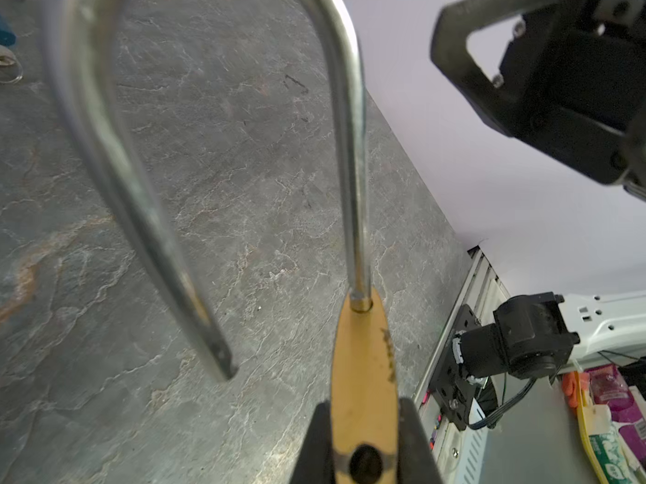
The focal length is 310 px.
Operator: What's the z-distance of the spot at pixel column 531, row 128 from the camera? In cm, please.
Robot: ~14.2 cm
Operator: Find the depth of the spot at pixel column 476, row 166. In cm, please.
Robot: ~62.3 cm
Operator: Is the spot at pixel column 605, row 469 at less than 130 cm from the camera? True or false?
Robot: true
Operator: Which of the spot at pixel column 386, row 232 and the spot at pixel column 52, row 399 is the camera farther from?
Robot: the spot at pixel column 386, row 232
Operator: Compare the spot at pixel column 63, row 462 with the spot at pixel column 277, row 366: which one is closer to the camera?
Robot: the spot at pixel column 63, row 462
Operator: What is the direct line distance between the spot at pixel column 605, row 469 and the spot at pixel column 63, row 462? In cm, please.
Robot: ~81.7 cm
